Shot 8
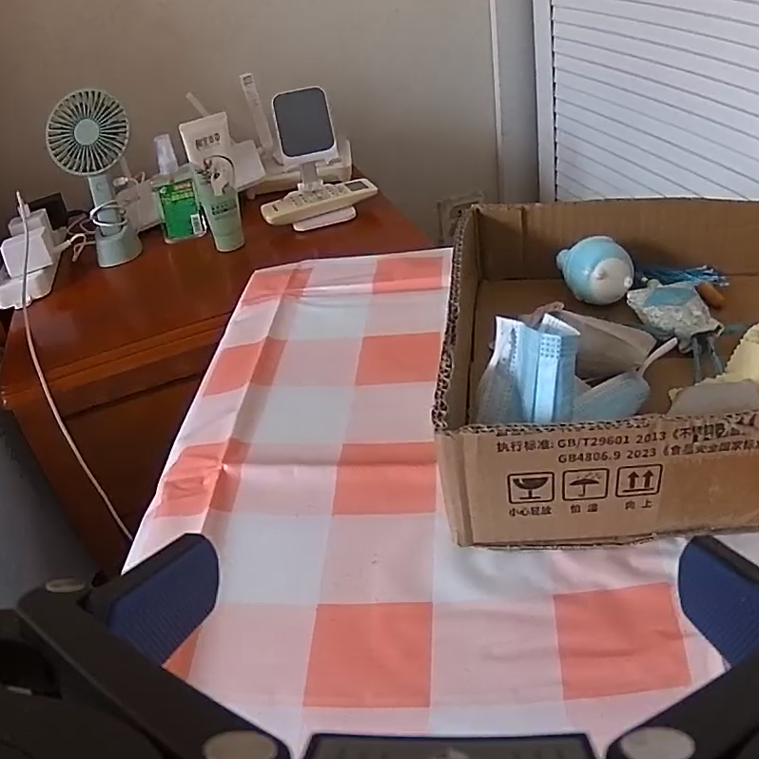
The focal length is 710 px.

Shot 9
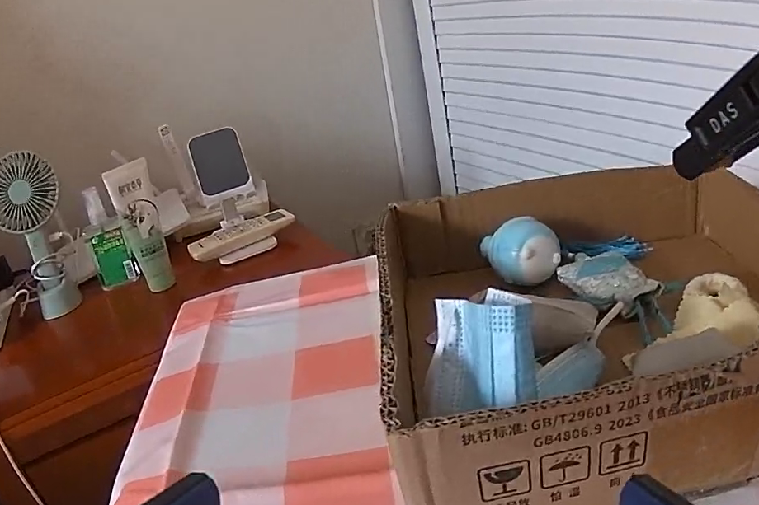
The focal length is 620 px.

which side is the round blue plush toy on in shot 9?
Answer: Right
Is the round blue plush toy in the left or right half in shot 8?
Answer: Right
